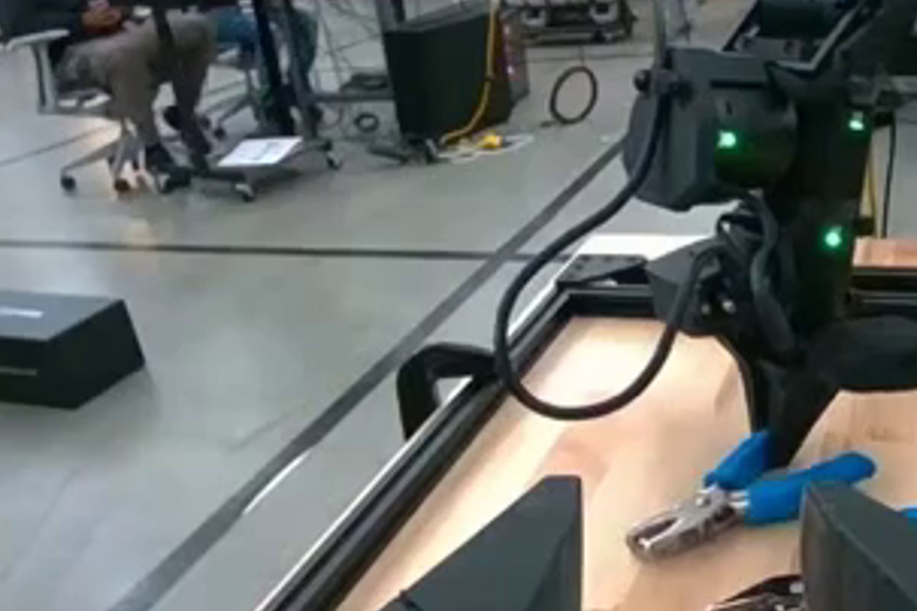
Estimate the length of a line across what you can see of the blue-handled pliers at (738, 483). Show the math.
Actual span ≈ 4.0 cm
Edges: (724, 457), (760, 521)
Span in pixels = √((760 - 724)² + (521 - 457)²) = 73 px
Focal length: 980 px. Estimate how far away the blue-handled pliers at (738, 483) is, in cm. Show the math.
Distance = focal length · actual span / span in pixels = 980 · 4.0 / 73 = 53.7 cm
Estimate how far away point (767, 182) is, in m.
0.471
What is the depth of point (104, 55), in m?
3.882
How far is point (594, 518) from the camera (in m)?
0.533
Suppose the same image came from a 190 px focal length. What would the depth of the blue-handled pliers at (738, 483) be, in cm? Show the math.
Distance = focal length · actual span / span in pixels = 190 · 4.0 / 73 = 10.4 cm
